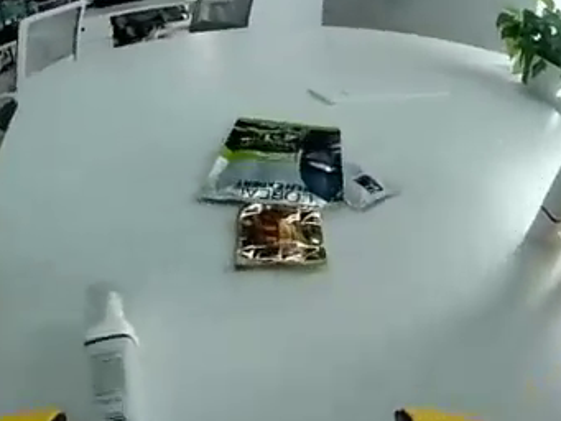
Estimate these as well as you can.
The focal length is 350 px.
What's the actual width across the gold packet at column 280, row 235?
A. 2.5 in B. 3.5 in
A. 2.5 in
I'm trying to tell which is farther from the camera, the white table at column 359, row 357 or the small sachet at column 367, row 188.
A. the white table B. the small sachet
B. the small sachet
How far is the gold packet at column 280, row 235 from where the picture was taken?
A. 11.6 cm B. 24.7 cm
B. 24.7 cm
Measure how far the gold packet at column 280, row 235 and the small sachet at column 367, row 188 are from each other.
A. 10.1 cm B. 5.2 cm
A. 10.1 cm
